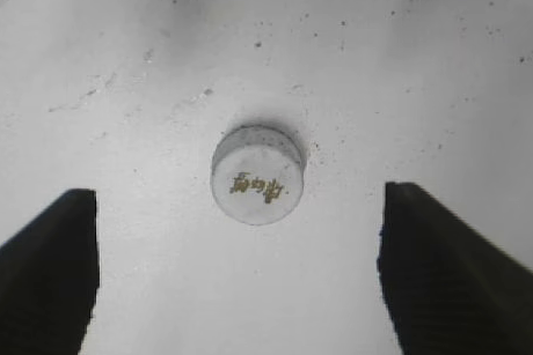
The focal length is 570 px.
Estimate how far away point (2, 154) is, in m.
0.18
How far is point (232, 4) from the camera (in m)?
0.16
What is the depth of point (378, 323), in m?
0.20
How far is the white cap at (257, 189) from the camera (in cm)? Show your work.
Actual size ≈ 3.0 cm
Edges: (257, 126), (257, 224)
Size in the image = 224 − 126 = 98 px
Distance from the camera = focal length × actual size / size in the image = 570 × 3.0 / 98 = 17.4 cm
